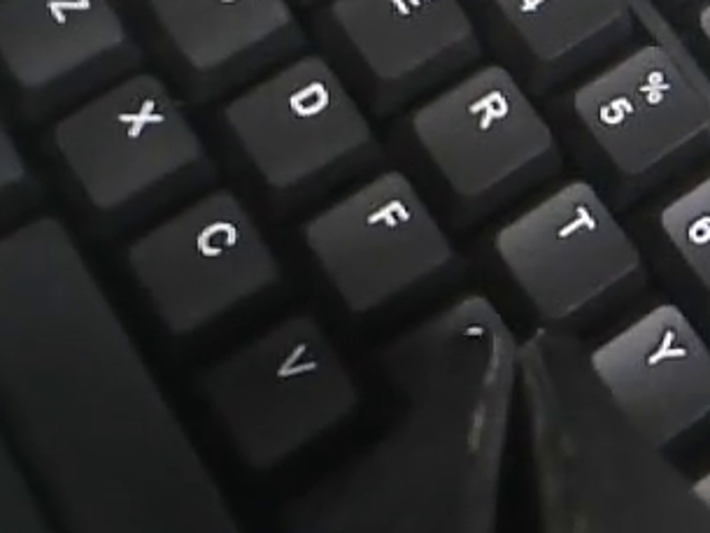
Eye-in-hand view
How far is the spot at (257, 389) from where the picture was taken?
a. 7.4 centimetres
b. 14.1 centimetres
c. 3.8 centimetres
b
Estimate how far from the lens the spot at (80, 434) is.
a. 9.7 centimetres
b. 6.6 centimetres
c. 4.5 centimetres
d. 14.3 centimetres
d
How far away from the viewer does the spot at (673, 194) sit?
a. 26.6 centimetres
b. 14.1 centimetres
b
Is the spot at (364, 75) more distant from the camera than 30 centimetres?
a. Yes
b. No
b
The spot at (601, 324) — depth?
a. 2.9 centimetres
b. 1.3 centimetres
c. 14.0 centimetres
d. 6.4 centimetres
c
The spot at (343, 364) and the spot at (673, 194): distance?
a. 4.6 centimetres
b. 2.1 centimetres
a
